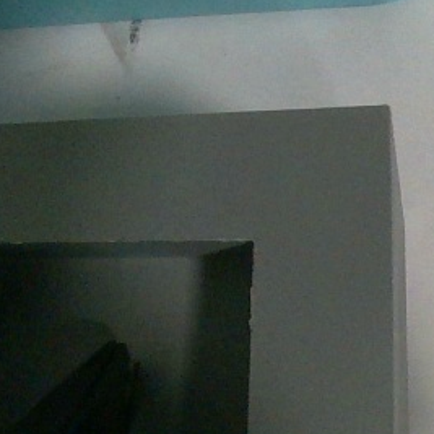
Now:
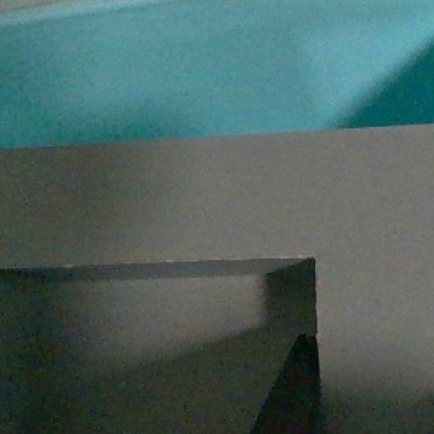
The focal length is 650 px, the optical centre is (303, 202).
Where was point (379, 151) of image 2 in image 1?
moved
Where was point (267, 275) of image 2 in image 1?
moved
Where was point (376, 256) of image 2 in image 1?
moved
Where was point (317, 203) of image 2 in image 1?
moved
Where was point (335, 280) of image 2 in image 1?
moved
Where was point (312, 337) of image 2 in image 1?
on the gripper
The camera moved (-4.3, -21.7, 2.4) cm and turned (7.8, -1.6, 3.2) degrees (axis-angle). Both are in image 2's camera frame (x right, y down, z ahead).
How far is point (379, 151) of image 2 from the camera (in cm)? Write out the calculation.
Match in image 1: it moved, so can't triangulate
Depth ~ 9.5 cm
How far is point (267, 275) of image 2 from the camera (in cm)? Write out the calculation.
Match in image 1: it moved, so can't triangulate
Depth ~ 10.4 cm
